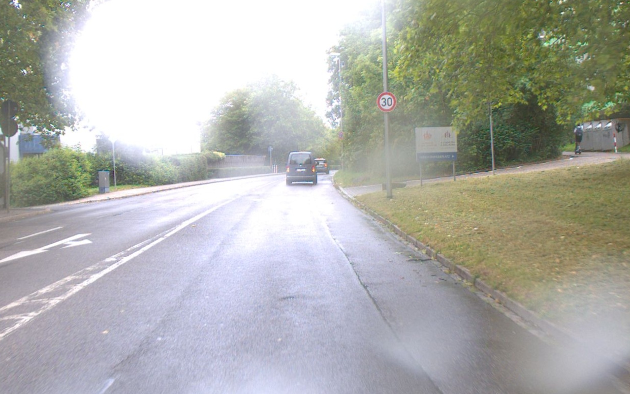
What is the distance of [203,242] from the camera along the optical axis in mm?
15684

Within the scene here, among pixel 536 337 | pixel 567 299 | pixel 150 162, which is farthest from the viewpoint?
pixel 150 162

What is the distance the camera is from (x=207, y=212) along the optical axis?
23.5 meters

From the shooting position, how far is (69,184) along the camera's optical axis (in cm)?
3959

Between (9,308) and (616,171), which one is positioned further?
(616,171)

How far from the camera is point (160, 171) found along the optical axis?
179ft

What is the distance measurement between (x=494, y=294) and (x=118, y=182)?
44643 mm

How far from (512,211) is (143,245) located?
7.53 meters

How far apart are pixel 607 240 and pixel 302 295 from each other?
15.8 feet

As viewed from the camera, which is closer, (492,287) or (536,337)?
(536,337)

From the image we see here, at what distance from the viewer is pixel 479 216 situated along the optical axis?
1684 centimetres

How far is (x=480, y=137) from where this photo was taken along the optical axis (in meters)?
38.8

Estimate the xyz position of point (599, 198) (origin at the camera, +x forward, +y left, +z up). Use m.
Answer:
(17.23, -5.90, -0.01)

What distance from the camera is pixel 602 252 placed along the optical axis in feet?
34.8

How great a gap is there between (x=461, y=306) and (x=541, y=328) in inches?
44.5

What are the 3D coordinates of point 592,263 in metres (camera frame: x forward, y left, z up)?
(9.59, -3.19, -0.73)

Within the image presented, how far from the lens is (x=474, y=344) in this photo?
22.9 ft

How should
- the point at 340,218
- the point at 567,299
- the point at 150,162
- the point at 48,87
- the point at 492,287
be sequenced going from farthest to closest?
1. the point at 150,162
2. the point at 48,87
3. the point at 340,218
4. the point at 492,287
5. the point at 567,299

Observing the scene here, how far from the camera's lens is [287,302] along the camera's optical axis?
8886 mm

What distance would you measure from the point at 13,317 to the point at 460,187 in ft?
62.3

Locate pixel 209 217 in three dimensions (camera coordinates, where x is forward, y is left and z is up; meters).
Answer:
(21.60, 2.80, -0.51)

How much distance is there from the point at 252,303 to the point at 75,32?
1696 centimetres

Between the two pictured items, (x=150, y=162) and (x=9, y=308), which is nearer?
(x=9, y=308)
